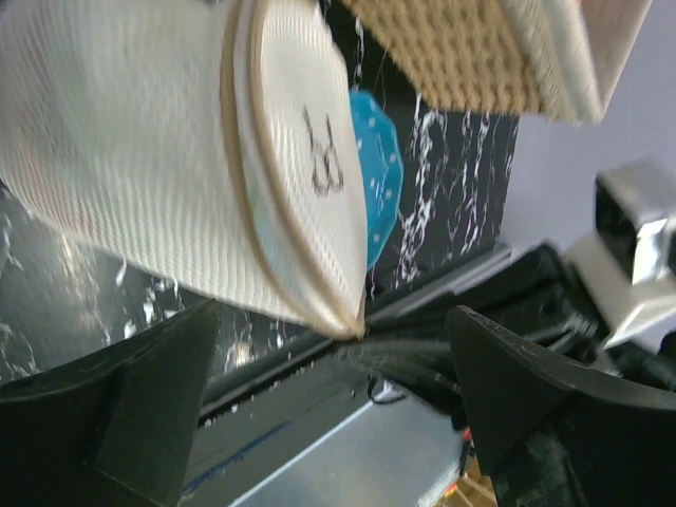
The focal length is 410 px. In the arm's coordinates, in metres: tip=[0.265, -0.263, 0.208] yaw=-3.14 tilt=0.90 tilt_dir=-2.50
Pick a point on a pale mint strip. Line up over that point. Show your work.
Pale mint strip: at (271, 245)
Where the gripper would land: (274, 281)
Gap right in the image: about -0.001 m
Gap up in the image: about 0.016 m
Image right, in the arm's axes = (cos(yaw), sin(yaw)) = (cos(-3.14), sin(-3.14)) = (-1.000, -0.002)
Image up, in the arm's axes = (-sin(yaw), cos(yaw)) = (0.002, -1.000)
Move = gap right * image right + gap up * image up = -0.001 * (-1.000, -0.002) + 0.016 * (0.002, -1.000) = (0.001, -0.016) m
New position = tip + move = (0.265, -0.263) + (0.001, -0.016) = (0.266, -0.279) m
Length of the move = sqrt(0.001^2 + (-0.016)^2) = 0.016 m
Already lined up (within 0.02 m)? 0.016 < 0.02, so yes
